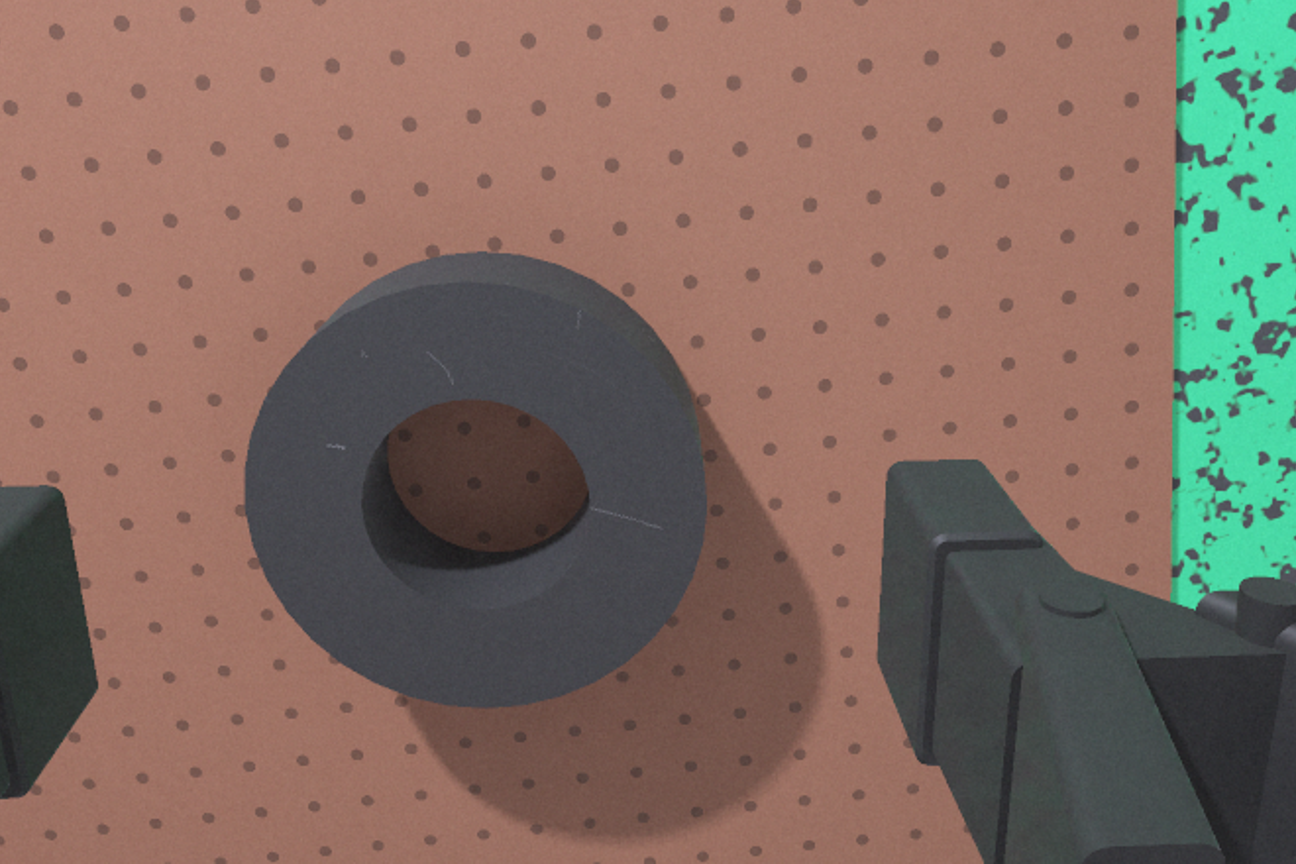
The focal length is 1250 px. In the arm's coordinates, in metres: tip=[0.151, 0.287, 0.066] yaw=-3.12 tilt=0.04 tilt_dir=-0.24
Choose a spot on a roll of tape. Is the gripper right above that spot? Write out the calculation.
Roll of tape: pixel (434, 586)
Spot straight below the gripper: (538, 374)
Error right in the image ≈ -0.016 m
Error up in the image ≈ -0.027 m
Image right, in the arm's axes = (cos(yaw), sin(yaw)) = (cos(-3.12), sin(-3.12)) = (-1.000, -0.022)
Image up, in the arm's axes = (-sin(yaw), cos(yaw)) = (0.022, -1.000)
Move = error right × image right + error up × image up = -0.016 × (-1.000, -0.022) + (-0.027) × (0.022, -1.000) = (0.015, 0.027) m
Goal = tip + move = (0.151, 0.287) + (0.015, 0.027) = (0.166, 0.314) m
Distance to move = √(0.015² + 0.027²) = 0.031 m
Lined up (within 0.02 m)? 0.031 ≥ 0.02, so no
